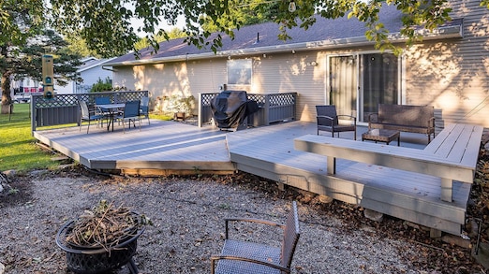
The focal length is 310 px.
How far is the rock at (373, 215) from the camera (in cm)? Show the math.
Opposite edges: (363, 213), (382, 218)
Actual span ~ 23.8 cm
Span in pixels = sqrt((382 - 363)**2 + (218 - 213)**2) = 20 px
Distance = focal length * actual span / span in pixels = 310 * 23.8 / 20 = 368.9 cm
